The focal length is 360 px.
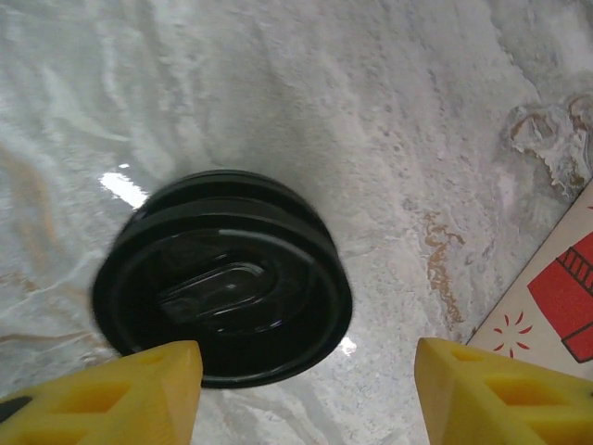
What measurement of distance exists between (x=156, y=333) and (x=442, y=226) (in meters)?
0.137

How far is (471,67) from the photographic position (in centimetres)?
14.9

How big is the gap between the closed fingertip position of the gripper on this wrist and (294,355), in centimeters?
5.8

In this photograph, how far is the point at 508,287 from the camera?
0.196 meters

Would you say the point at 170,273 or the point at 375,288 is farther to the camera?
the point at 375,288

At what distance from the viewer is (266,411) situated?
20.9 centimetres

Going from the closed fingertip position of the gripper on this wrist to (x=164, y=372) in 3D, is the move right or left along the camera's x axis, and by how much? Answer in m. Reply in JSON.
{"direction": "left", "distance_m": 0.029}

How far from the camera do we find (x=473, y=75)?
150mm

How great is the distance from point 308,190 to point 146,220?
73mm

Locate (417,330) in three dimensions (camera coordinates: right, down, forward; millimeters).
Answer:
(64, 59, 199)

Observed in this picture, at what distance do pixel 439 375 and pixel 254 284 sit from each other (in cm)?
8.9

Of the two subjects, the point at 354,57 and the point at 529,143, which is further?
the point at 529,143

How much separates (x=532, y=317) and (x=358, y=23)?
156mm

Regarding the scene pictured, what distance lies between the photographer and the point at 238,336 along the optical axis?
15.9 centimetres

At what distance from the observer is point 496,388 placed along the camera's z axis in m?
0.069

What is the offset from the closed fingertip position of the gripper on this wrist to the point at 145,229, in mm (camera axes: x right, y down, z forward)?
(-47, -33, 14)

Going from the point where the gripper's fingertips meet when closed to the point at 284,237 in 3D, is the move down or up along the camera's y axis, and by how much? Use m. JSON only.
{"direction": "up", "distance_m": 0.030}

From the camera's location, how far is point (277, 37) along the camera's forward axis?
0.137 meters

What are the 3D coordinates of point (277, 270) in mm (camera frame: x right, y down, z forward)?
(-10, 19, 149)

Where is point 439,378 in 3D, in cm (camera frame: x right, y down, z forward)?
(3.0, 3.3, 7.7)

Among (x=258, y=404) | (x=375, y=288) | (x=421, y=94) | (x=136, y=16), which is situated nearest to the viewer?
(x=136, y=16)

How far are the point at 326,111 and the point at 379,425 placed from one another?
0.191m

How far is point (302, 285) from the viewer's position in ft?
0.496

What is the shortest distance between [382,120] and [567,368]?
0.430 feet

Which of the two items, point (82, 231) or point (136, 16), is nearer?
point (136, 16)

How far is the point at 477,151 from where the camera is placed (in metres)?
0.163

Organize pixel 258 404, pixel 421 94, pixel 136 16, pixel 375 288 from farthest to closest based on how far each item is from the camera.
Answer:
pixel 258 404 → pixel 375 288 → pixel 421 94 → pixel 136 16
